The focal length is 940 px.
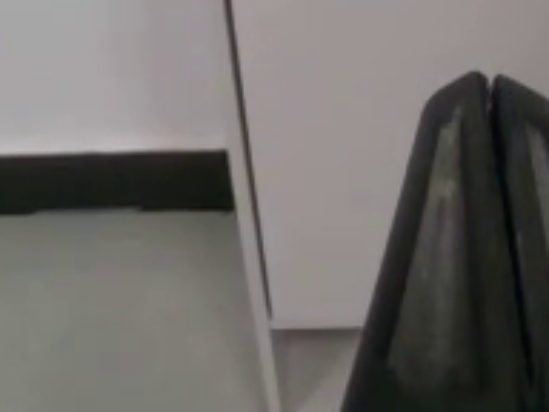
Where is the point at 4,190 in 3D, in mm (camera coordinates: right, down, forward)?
(-243, -16, 899)

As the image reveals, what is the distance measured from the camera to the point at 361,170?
556mm

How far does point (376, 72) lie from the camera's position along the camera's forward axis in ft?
1.670

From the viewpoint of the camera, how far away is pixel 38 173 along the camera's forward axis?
2.898 feet

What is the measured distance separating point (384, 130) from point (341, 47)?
0.199 feet

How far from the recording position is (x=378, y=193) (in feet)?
1.853

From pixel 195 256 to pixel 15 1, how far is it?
0.265 meters

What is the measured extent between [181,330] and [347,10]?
401 mm

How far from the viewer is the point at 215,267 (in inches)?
33.42

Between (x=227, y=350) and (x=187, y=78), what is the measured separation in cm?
23.2

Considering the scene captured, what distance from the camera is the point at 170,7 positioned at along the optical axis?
770 mm

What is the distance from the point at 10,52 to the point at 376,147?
396 mm

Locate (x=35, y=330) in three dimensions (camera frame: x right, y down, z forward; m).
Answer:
(-0.195, 0.102, 0.823)

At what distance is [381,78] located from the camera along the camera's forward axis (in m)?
0.511

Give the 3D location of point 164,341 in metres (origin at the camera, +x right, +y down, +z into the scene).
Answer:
(-0.087, 0.111, 0.801)

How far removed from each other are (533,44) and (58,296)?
0.511 meters

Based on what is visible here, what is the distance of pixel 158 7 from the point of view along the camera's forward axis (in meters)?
0.771

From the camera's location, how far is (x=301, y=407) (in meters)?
0.728
